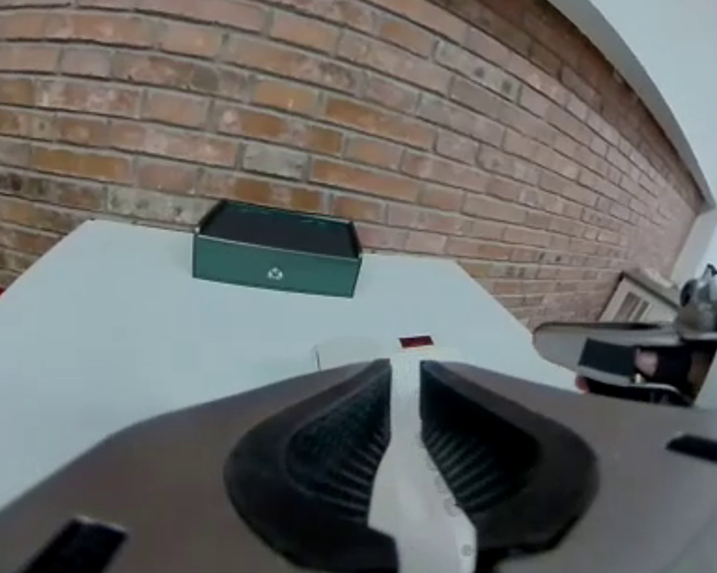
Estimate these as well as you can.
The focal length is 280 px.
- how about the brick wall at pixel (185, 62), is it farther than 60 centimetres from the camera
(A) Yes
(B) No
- B
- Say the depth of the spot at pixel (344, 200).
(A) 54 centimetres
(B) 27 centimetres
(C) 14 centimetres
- A
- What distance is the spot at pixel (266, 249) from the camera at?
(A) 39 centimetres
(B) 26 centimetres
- A
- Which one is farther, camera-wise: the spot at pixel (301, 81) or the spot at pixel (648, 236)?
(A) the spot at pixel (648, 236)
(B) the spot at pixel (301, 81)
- A
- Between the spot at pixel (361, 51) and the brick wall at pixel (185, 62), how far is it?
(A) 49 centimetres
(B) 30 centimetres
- B
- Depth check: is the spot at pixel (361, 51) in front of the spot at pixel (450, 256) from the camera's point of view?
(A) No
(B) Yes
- B
